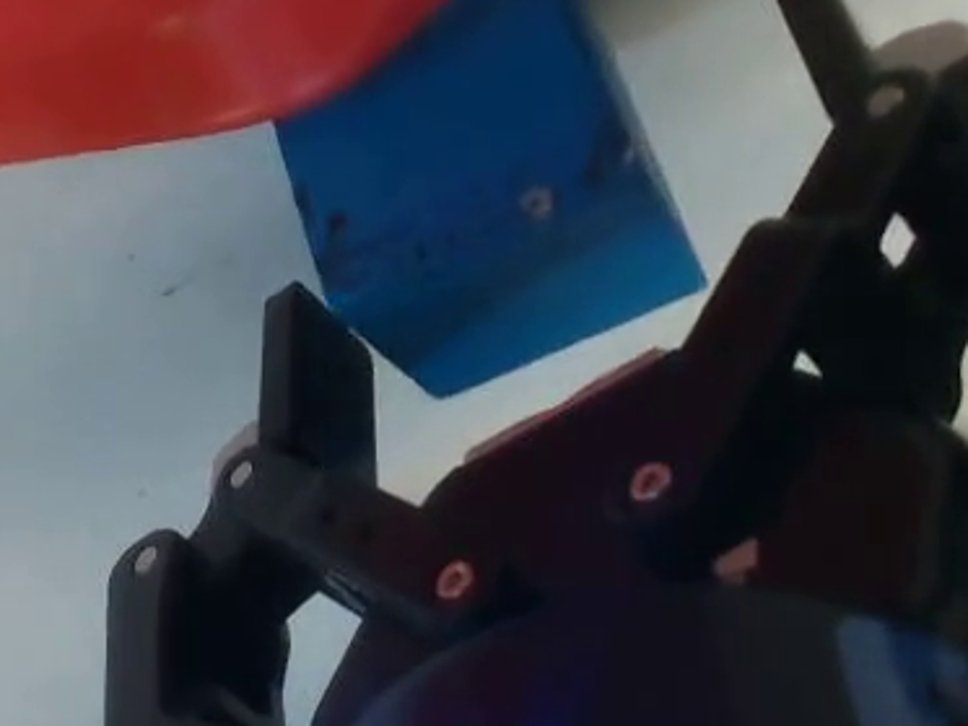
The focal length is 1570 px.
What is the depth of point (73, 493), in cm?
38.7
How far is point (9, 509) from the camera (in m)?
0.39
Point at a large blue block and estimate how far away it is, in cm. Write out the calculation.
Position in the image: (489, 213)
Endpoints: (309, 237), (625, 99)
Apparent size = √((625 − 309)² + (237 − 99)²) = 345 px
True size ≈ 5.0 cm
Depth = focal length × true size ÷ apparent size = 1570 × 5.0 ÷ 345 = 22.8 cm
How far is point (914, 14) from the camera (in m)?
0.29
